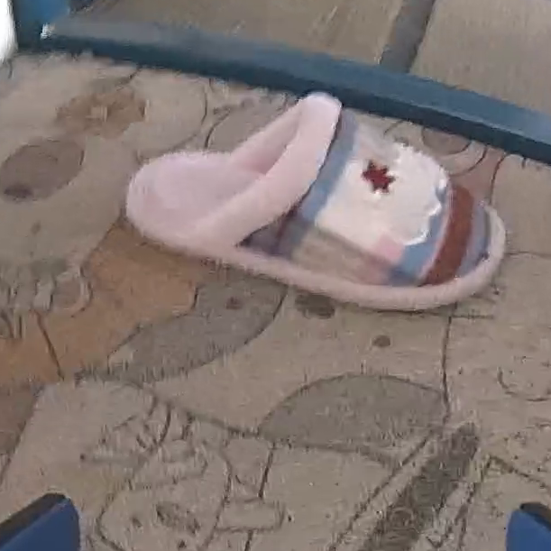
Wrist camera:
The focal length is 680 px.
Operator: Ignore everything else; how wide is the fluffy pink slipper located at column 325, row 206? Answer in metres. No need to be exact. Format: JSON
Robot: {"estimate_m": 0.12}
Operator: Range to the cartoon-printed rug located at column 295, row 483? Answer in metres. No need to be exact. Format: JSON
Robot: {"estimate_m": 0.39}
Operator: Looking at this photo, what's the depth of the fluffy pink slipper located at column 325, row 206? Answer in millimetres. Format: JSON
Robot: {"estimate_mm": 427}
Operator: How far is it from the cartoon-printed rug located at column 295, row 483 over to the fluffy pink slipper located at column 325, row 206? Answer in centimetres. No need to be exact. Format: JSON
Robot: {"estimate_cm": 18}
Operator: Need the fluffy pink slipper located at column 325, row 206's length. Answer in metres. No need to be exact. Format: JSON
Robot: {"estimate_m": 0.25}
